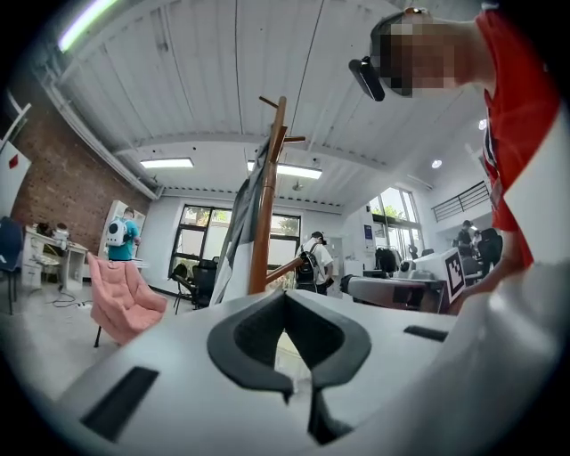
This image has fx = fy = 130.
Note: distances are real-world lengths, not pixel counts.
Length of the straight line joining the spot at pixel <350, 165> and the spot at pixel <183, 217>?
approximately 4.39 m
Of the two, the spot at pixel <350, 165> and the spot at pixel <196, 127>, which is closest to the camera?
the spot at pixel <196, 127>
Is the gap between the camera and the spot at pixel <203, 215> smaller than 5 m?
yes
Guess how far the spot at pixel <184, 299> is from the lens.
approximately 2.54 m
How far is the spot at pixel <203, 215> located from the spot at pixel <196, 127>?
approximately 2.49 m
